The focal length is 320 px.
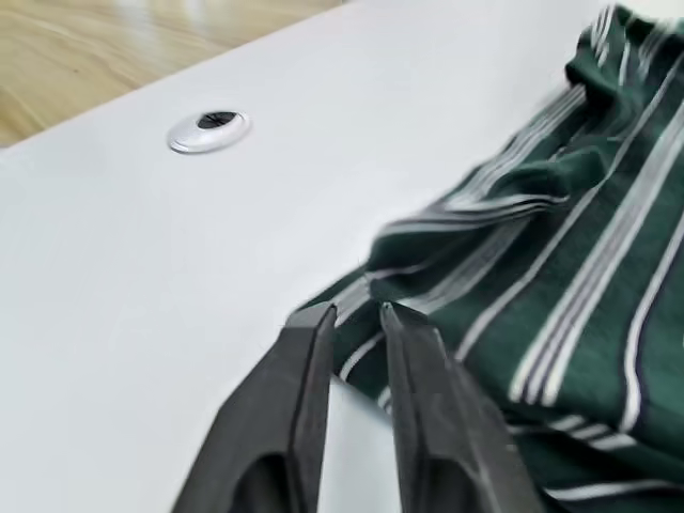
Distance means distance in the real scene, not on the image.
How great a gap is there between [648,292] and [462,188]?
0.098 metres

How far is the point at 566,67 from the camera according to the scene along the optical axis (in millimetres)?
186

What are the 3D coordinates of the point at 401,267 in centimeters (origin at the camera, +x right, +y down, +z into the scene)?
(1.8, -0.3, 10.7)

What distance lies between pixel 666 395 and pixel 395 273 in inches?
3.93

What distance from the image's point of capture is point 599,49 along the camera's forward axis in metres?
0.214

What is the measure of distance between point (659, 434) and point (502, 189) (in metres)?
0.083

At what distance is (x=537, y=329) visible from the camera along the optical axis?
0.279 ft

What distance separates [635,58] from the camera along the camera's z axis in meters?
0.194

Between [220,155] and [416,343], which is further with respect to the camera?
[220,155]

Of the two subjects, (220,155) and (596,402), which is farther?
(220,155)

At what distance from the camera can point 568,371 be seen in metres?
0.076

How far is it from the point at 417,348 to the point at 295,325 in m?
0.026

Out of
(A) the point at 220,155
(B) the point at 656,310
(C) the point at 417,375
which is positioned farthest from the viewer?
(A) the point at 220,155

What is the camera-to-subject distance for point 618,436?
2.65 inches

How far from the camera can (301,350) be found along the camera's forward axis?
63 mm

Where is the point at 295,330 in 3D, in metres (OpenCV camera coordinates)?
(-0.011, 0.011, 0.069)

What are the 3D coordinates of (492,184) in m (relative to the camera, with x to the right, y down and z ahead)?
(0.054, -0.035, 0.122)

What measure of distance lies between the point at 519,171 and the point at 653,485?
99mm

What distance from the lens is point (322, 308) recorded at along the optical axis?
0.259ft

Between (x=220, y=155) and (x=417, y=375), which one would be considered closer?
(x=417, y=375)

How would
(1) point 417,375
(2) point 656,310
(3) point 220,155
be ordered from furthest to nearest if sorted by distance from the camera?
(3) point 220,155
(2) point 656,310
(1) point 417,375

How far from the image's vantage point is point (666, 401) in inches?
4.13

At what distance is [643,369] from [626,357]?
0.011 m
